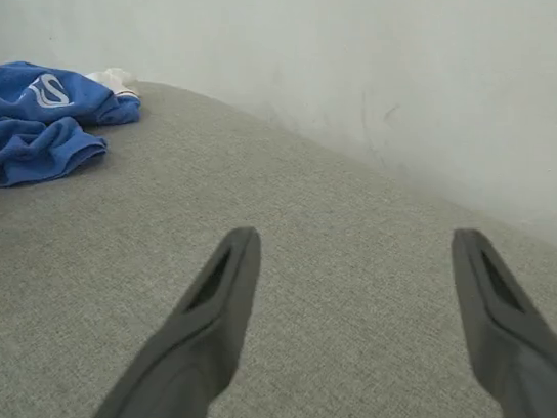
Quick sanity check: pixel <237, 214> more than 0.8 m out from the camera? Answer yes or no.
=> No
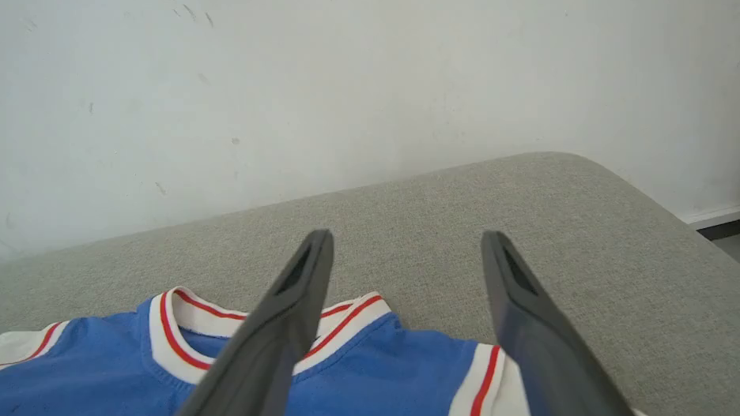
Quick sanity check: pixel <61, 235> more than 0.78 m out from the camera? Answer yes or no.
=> No
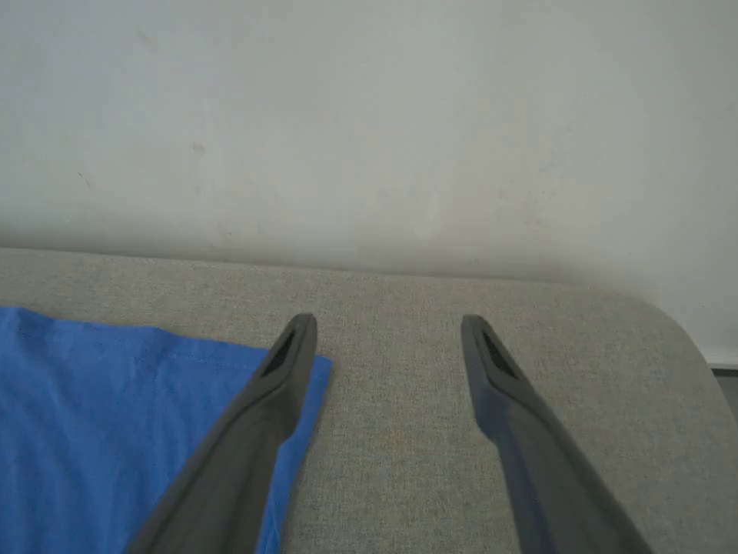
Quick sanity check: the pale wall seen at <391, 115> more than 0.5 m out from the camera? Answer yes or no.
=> No
